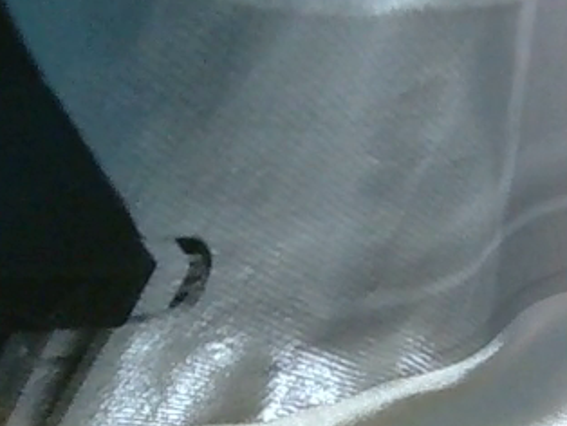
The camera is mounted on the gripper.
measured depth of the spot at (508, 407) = 9.0 centimetres.
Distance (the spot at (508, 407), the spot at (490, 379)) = 0.5 centimetres.
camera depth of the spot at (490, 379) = 9.0 centimetres.
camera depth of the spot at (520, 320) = 8.9 centimetres.
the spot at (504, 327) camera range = 8.6 centimetres.
